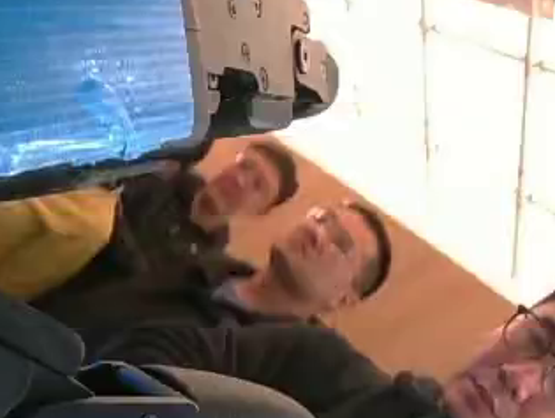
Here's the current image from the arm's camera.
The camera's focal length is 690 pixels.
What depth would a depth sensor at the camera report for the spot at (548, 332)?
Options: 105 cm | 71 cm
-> 71 cm
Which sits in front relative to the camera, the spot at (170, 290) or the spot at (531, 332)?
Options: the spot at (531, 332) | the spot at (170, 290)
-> the spot at (531, 332)
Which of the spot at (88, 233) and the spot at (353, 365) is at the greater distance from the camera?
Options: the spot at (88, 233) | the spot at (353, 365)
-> the spot at (88, 233)
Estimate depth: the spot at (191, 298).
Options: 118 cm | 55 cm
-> 118 cm
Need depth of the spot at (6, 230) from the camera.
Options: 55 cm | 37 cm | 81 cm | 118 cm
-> 118 cm
